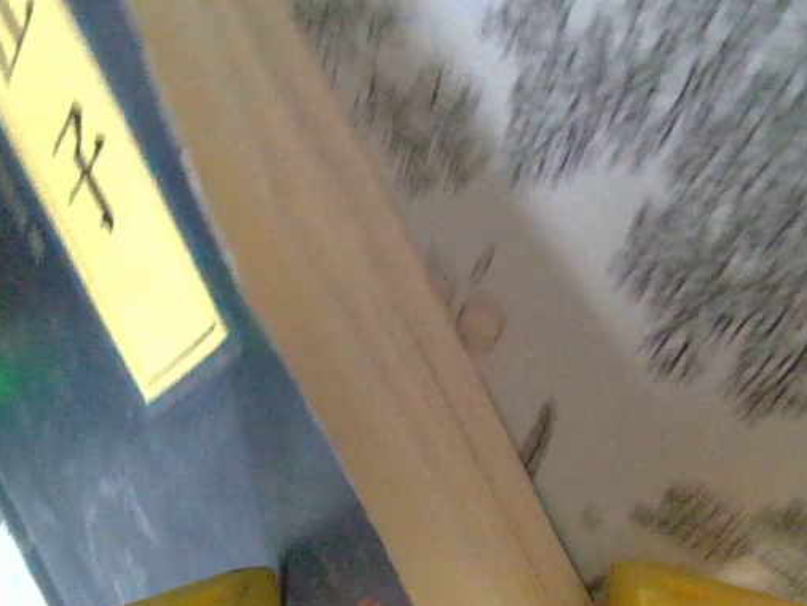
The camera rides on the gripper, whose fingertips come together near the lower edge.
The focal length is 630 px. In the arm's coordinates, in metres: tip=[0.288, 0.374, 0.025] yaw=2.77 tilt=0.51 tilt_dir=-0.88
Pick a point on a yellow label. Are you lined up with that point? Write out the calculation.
Yellow label: pixel (13, 26)
Where the gripper would land: (443, 593)
Gap right in the picture ≈ -0.083 m
Gap up in the picture ≈ 0.091 m
Picture right, in the arm's axes = (cos(yaw), sin(yaw)) = (cos(2.77), sin(2.77)) = (-0.932, 0.363)
Picture up, in the arm's axes = (-sin(yaw), cos(yaw)) = (-0.363, -0.932)
Move = gap right * picture right + gap up * picture up = -0.083 * (-0.932, 0.363) + 0.091 * (-0.363, -0.932) = (0.044, -0.115) m
Target = tip + move = (0.288, 0.374) + (0.044, -0.115) = (0.332, 0.259) m
Length of the move = sqrt(0.044^2 + (-0.115)^2) = 0.123 m
Lined up (within 0.02 m)? 0.123 >= 0.02, so no
